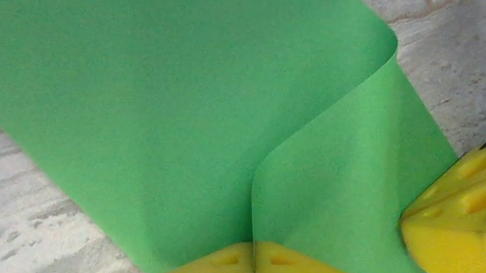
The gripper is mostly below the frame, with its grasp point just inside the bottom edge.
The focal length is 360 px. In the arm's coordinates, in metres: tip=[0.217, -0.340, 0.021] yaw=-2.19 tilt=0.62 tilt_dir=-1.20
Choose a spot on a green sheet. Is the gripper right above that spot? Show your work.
Green sheet: pixel (149, 49)
Going straight down, the gripper lands at: (245, 257)
Error right in the image ≈ -0.025 m
Error up in the image ≈ 0.054 m
Image right, in the arm's axes = (cos(yaw), sin(yaw)) = (cos(-2.19), sin(-2.19)) = (-0.580, -0.814)
Image up, in the arm's axes = (-sin(yaw), cos(yaw)) = (0.814, -0.580)
Move = error right * image right + error up * image up = -0.025 * (-0.580, -0.814) + 0.054 * (0.814, -0.580) = (0.058, -0.011) m
New position = tip + move = (0.217, -0.340) + (0.058, -0.011) = (0.275, -0.351) m
Length of the move = sqrt(0.058^2 + (-0.011)^2) = 0.059 m
Lined up (within 0.02 m)? 0.059 >= 0.02, so no
